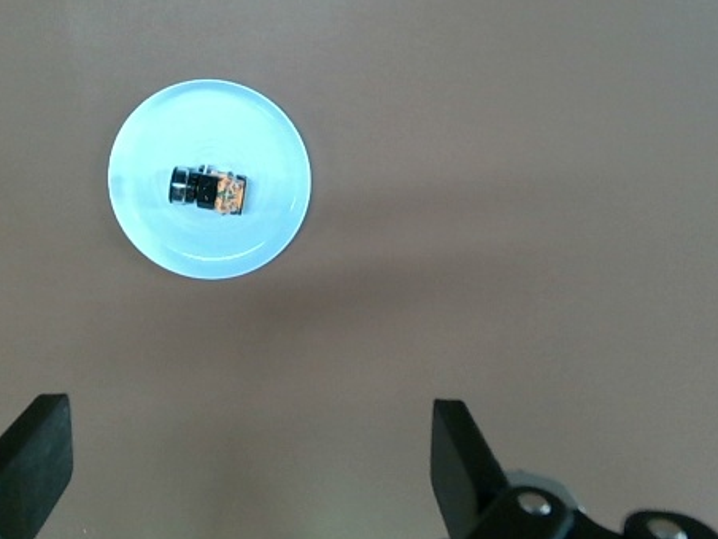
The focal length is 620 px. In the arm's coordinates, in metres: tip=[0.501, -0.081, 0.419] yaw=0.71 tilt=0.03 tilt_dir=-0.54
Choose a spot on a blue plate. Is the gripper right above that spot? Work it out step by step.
Blue plate: at (221, 124)
Going straight down, the gripper lands at: (277, 190)
Error right in the picture ~ -0.050 m
Error up in the picture ~ 0.061 m
Picture right, in the arm's axes = (cos(yaw), sin(yaw)) = (cos(0.71), sin(0.71)) = (0.758, 0.652)
Picture up, in the arm's axes = (-sin(yaw), cos(yaw)) = (-0.652, 0.758)
Move = error right * picture right + error up * picture up = -0.050 * (0.758, 0.652) + 0.061 * (-0.652, 0.758) = (-0.078, 0.014) m
Target = tip + move = (0.501, -0.081) + (-0.078, 0.014) = (0.423, -0.067) m
Length of the move = sqrt((-0.078)**2 + 0.014**2) = 0.079 m
Lined up (within 0.02 m)? 0.079 >= 0.02, so no
